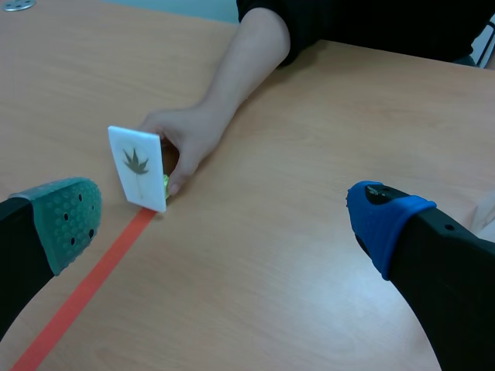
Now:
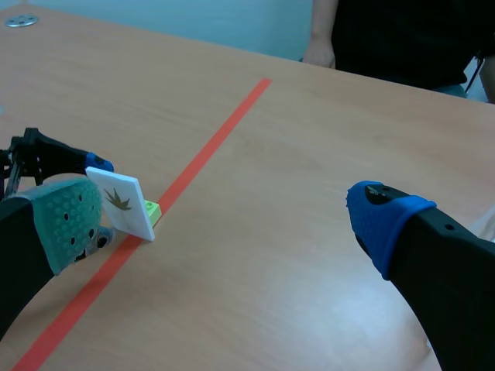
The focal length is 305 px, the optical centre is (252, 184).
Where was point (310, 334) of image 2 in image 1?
[320, 308]
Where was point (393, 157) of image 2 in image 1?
[402, 132]
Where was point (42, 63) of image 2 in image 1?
[42, 47]
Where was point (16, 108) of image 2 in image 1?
[19, 94]
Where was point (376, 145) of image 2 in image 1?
[384, 119]
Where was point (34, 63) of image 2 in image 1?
[34, 47]
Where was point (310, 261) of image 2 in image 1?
[319, 237]
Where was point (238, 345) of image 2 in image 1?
[249, 320]
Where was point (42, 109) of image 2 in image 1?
[45, 94]
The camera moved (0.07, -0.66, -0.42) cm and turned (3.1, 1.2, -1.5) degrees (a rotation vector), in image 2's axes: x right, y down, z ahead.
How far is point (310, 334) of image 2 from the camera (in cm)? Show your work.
In image 1: (320, 308)
Lens distortion: small
Corrected for the turn = (320, 308) rotated by (-3.1, -1.2, 1.5) degrees = (311, 329)
Disparity in y = 329 - 334 = -5 px, too small to triangulate
Depth by eye ~ 28.7 cm
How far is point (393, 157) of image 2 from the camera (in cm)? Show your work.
In image 1: (402, 132)
Lens distortion: small
Corrected for the turn = (402, 132) rotated by (-3.1, -1.2, 1.5) degrees = (394, 153)
Disparity in y = 153 - 157 = -4 px, too small to triangulate
Depth by eye ~ 45.0 cm
